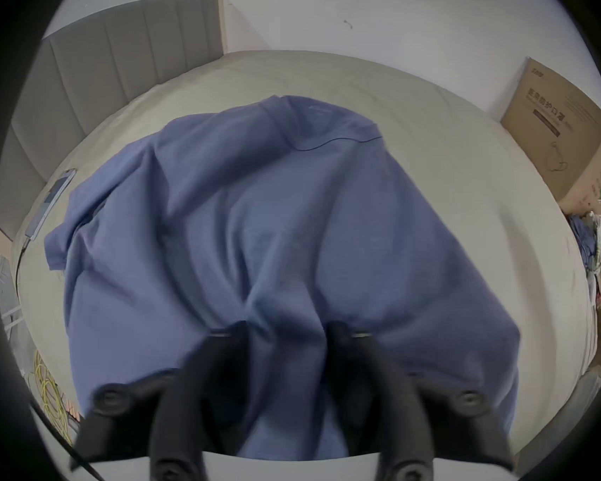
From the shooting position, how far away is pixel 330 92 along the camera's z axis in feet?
0.961

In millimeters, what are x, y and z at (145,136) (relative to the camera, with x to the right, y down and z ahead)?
(-224, -152, 206)

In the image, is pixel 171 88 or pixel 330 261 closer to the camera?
pixel 330 261

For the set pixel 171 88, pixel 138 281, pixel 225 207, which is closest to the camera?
pixel 138 281

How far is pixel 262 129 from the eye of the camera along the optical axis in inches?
7.43

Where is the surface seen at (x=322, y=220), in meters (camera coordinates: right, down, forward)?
(0.018, -0.016, 0.162)

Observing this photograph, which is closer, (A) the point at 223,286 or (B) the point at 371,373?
(B) the point at 371,373

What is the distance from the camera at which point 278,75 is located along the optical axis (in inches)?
13.62

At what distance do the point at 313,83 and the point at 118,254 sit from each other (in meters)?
0.425

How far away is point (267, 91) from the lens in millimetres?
285

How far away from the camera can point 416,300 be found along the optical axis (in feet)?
0.448

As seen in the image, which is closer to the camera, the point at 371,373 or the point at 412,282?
the point at 371,373

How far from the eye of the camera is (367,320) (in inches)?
5.18

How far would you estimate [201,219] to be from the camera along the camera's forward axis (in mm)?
160

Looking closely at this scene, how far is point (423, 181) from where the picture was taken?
0.186m

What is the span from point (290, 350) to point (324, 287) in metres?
0.051

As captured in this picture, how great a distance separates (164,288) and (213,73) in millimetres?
576

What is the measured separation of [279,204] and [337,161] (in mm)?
78

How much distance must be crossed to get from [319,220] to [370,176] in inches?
3.27

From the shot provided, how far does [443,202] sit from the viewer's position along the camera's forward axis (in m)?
0.173

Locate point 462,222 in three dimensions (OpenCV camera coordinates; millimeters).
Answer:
(169, -18, 164)

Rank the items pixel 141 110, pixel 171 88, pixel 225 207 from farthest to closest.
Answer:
pixel 171 88 → pixel 141 110 → pixel 225 207

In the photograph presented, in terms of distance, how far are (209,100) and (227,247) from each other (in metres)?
0.294
